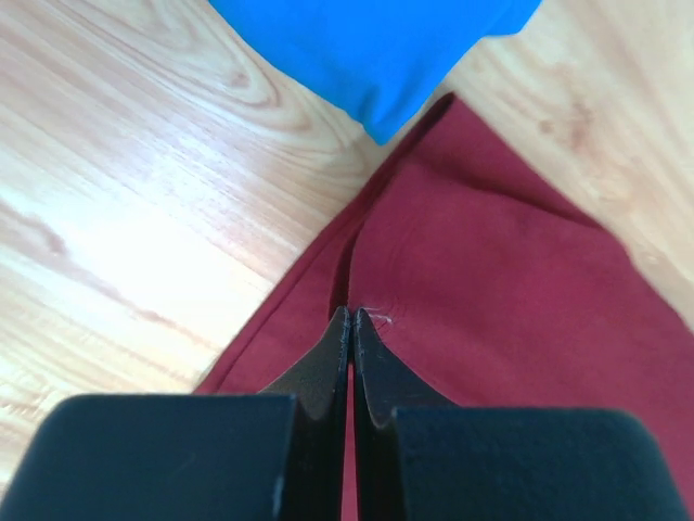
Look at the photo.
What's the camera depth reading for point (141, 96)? About 183 millimetres
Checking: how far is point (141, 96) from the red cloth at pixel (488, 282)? About 198 millimetres
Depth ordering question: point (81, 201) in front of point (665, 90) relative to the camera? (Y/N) Y
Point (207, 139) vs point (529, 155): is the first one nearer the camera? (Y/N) Y
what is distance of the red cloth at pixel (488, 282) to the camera About 241 millimetres
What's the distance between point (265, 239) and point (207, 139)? About 54 millimetres
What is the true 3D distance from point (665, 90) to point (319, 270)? About 211 millimetres
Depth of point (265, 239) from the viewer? About 214 millimetres
